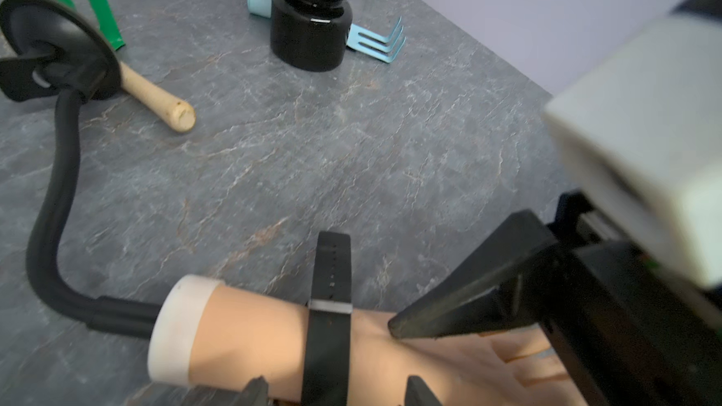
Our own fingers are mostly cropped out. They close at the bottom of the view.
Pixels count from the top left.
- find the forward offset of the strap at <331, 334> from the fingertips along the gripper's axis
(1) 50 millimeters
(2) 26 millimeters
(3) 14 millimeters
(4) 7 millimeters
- 2
